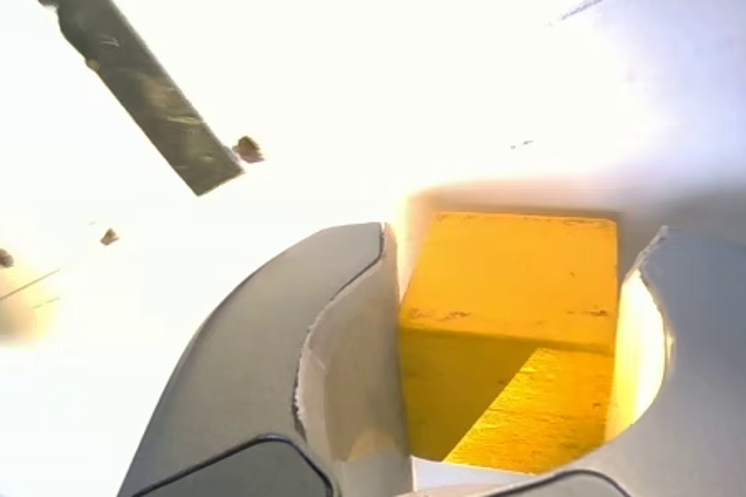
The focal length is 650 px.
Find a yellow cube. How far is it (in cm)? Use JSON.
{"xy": [509, 308], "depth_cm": 11.9}
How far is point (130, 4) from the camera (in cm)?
14.7
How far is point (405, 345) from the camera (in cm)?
11.9
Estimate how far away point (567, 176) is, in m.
0.14
